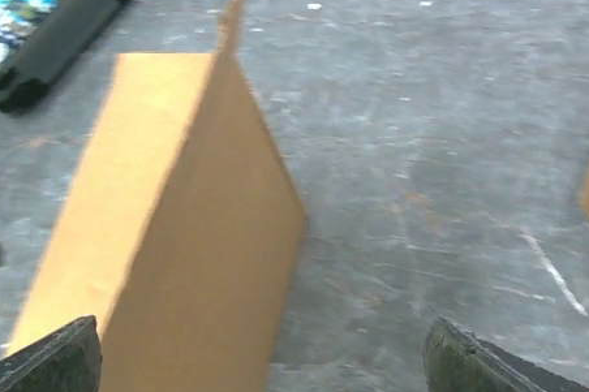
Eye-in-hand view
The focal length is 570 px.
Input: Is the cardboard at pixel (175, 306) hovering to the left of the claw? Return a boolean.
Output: True
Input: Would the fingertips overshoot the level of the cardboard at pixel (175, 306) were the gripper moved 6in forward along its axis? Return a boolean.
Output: True
